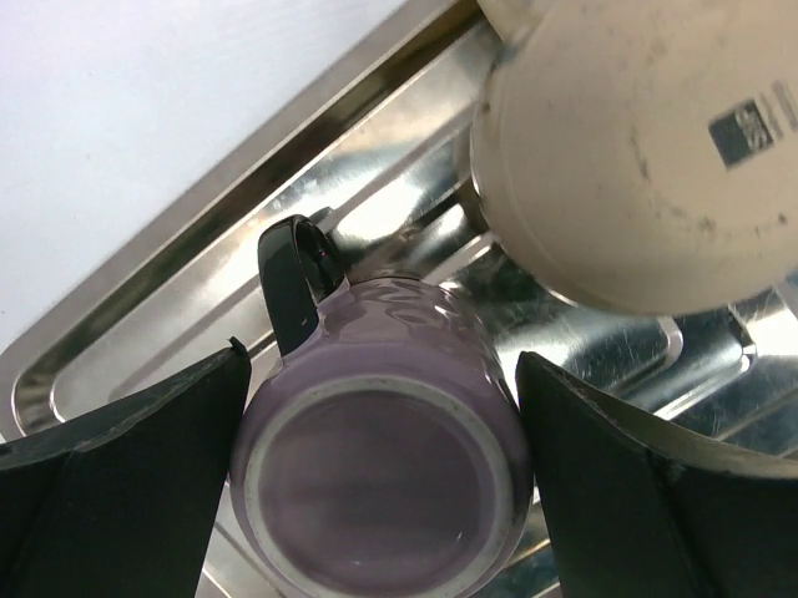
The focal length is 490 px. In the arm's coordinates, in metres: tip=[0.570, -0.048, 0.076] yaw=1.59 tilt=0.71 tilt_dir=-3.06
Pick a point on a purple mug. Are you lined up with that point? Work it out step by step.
Purple mug: at (380, 474)
Where the gripper would land if it went straight down: (380, 361)
Error right in the image: about 0.005 m
Error up in the image: about -0.014 m
Image right, in the arm's axes = (cos(yaw), sin(yaw)) = (cos(1.59), sin(1.59)) = (-0.019, 1.000)
Image up, in the arm's axes = (-sin(yaw), cos(yaw)) = (-1.000, -0.019)
Move = error right * image right + error up * image up = 0.005 * (-0.019, 1.000) + (-0.014) * (-1.000, -0.019) = (0.014, 0.005) m
Target = tip + move = (0.570, -0.048) + (0.014, 0.005) = (0.584, -0.043) m
Length of the move = sqrt(0.014^2 + 0.005^2) = 0.015 m
Lined up (within 0.02 m)? 0.015 < 0.02, so yes
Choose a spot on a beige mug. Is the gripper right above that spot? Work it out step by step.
Beige mug: at (636, 133)
Where the gripper would land if it went straight down: (380, 361)
Error right in the image: about 0.057 m
Error up in the image: about 0.061 m
Image right, in the arm's axes = (cos(yaw), sin(yaw)) = (cos(1.59), sin(1.59)) = (-0.019, 1.000)
Image up, in the arm's axes = (-sin(yaw), cos(yaw)) = (-1.000, -0.019)
Move = error right * image right + error up * image up = 0.057 * (-0.019, 1.000) + 0.061 * (-1.000, -0.019) = (-0.062, 0.056) m
Target = tip + move = (0.570, -0.048) + (-0.062, 0.056) = (0.508, 0.008) m
Length of the move = sqrt((-0.062)^2 + 0.056^2) = 0.084 m
Lined up (within 0.02 m)? 0.084 >= 0.02, so no
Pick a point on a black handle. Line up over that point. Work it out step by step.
Black handle: at (301, 268)
Where the gripper would land if it went straight down: (380, 361)
Error right in the image: about -0.020 m
Error up in the image: about 0.029 m
Image right, in the arm's axes = (cos(yaw), sin(yaw)) = (cos(1.59), sin(1.59)) = (-0.019, 1.000)
Image up, in the arm's axes = (-sin(yaw), cos(yaw)) = (-1.000, -0.019)
Move = error right * image right + error up * image up = -0.020 * (-0.019, 1.000) + 0.029 * (-1.000, -0.019) = (-0.029, -0.021) m
Target = tip + move = (0.570, -0.048) + (-0.029, -0.021) = (0.541, -0.069) m
Length of the move = sqrt((-0.029)^2 + (-0.021)^2) = 0.036 m
Lined up already (within 0.02 m)? 0.036 >= 0.02, so no
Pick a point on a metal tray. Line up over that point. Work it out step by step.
Metal tray: at (367, 155)
Where the gripper would land if it went straight down: (380, 361)
Error right in the image: about -0.010 m
Error up in the image: about 0.067 m
Image right, in the arm's axes = (cos(yaw), sin(yaw)) = (cos(1.59), sin(1.59)) = (-0.019, 1.000)
Image up, in the arm's axes = (-sin(yaw), cos(yaw)) = (-1.000, -0.019)
Move = error right * image right + error up * image up = -0.010 * (-0.019, 1.000) + 0.067 * (-1.000, -0.019) = (-0.067, -0.011) m
Target = tip + move = (0.570, -0.048) + (-0.067, -0.011) = (0.503, -0.059) m
Length of the move = sqrt((-0.067)^2 + (-0.011)^2) = 0.068 m
Lined up already (within 0.02 m)? 0.068 >= 0.02, so no
